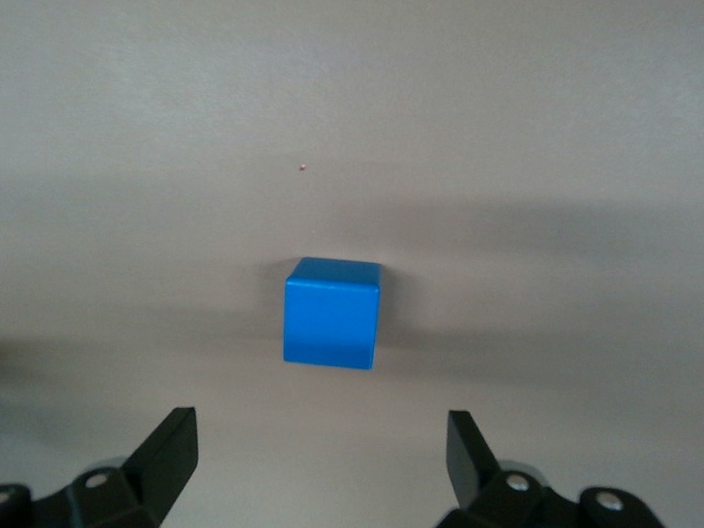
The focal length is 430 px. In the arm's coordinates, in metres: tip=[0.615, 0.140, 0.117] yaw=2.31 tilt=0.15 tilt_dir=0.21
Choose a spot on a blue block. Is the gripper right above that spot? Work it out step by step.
Blue block: pixel (331, 312)
Where the gripper would land: (343, 344)
Gap right in the picture ≈ -0.006 m
Gap up in the picture ≈ 0.019 m
Picture right, in the arm's axes = (cos(yaw), sin(yaw)) = (cos(2.31), sin(2.31)) = (-0.674, 0.739)
Picture up, in the arm's axes = (-sin(yaw), cos(yaw)) = (-0.739, -0.674)
Move = gap right * picture right + gap up * picture up = -0.006 * (-0.674, 0.739) + 0.019 * (-0.739, -0.674) = (-0.010, -0.017) m
Goal = tip + move = (0.615, 0.140) + (-0.010, -0.017) = (0.605, 0.123) m
Length of the move = sqrt((-0.010)^2 + (-0.017)^2) = 0.01972 m
Lined up (within 0.02 m)? 0.01972 < 0.02, so yes
